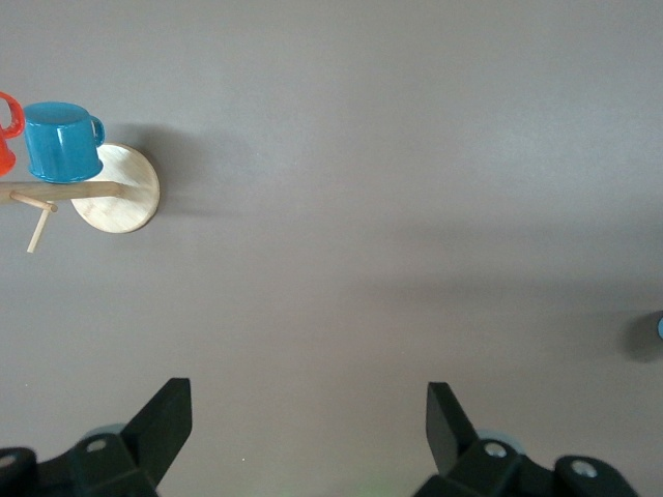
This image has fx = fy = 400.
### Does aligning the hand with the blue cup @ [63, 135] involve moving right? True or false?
false

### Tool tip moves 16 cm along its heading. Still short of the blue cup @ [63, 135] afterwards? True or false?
true

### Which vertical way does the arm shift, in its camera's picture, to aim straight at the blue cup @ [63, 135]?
up

